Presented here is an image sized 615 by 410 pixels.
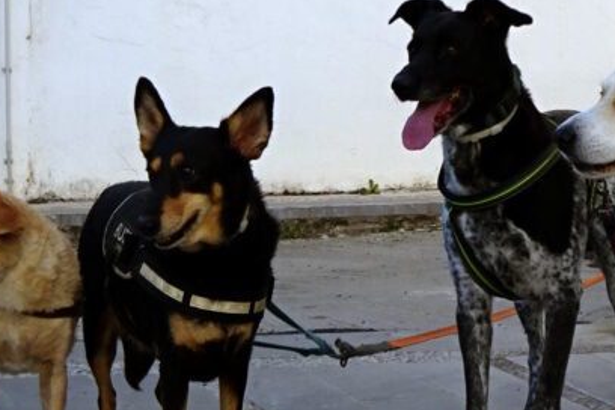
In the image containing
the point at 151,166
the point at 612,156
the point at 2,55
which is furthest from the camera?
the point at 2,55

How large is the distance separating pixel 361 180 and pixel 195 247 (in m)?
6.58

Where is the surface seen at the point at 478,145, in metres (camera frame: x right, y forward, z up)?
(0.51, 5.00, 0.18)

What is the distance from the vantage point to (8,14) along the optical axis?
10388 millimetres

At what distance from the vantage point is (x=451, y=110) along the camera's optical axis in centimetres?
492

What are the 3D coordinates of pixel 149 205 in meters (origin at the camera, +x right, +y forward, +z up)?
(-0.42, 4.57, 0.00)

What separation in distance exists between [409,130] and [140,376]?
50.8 inches

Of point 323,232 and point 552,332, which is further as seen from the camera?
point 323,232

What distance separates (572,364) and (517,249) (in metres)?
1.68

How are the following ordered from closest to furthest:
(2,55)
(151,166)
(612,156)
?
(612,156)
(151,166)
(2,55)

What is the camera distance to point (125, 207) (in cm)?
507

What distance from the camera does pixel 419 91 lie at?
487 centimetres

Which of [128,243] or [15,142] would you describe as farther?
[15,142]

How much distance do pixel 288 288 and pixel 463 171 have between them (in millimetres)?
3755

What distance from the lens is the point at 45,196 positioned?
34.8 ft

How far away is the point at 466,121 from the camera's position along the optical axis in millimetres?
4982

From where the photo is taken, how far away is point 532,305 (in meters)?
5.47

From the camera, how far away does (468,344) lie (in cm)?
517

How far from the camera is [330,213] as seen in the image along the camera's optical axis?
1053 centimetres

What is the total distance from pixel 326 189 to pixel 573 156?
24.0 feet

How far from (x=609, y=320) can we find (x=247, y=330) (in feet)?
10.5

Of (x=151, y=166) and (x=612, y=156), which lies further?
(x=151, y=166)

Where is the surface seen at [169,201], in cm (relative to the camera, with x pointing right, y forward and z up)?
(-37, 457, 1)
